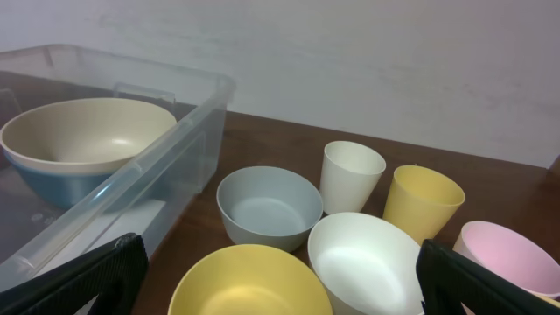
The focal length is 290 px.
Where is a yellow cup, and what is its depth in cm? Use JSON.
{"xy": [424, 202], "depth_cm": 29.1}
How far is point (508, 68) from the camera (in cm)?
52.2
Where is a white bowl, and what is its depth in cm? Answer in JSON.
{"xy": [364, 252], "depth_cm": 31.9}
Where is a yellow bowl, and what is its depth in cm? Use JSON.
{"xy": [249, 280], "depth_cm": 26.2}
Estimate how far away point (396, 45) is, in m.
0.52
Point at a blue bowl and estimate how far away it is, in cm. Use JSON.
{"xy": [63, 189], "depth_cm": 26.7}
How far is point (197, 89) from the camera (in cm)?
39.2
